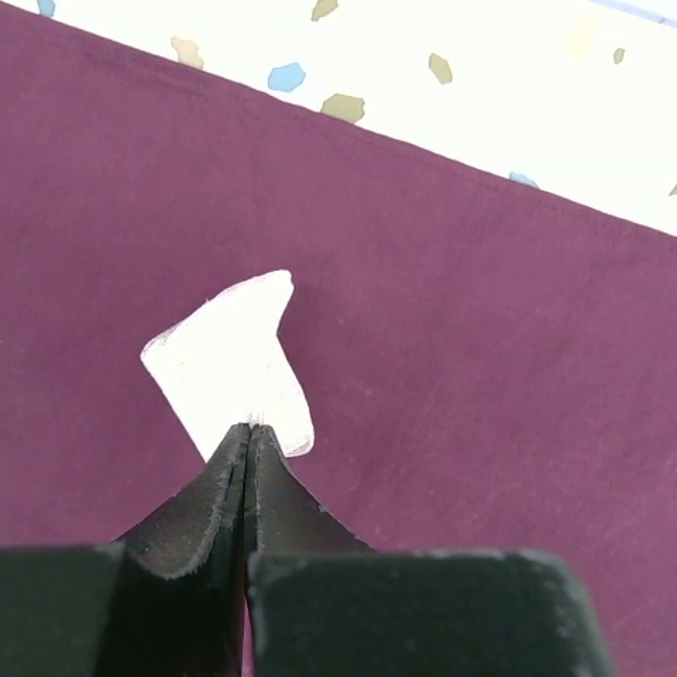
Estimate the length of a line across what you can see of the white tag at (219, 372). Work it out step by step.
Real size ≈ 5.2 cm
Edges: (157, 381), (288, 363)
Size in pixels = √((288 - 157)² + (381 - 363)²) = 132 px
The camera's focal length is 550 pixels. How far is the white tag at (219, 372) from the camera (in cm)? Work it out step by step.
Distance from the camera = focal length × real size / size in pixels = 550 × 5.2 / 132 = 21.7 cm
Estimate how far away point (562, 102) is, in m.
0.216
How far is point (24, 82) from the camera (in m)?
0.220
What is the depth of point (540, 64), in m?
0.216
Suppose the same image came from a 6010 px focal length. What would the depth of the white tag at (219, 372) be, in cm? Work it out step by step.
Distance from the camera = focal length × real size / size in pixels = 6010 × 5.2 / 132 = 236.8 cm
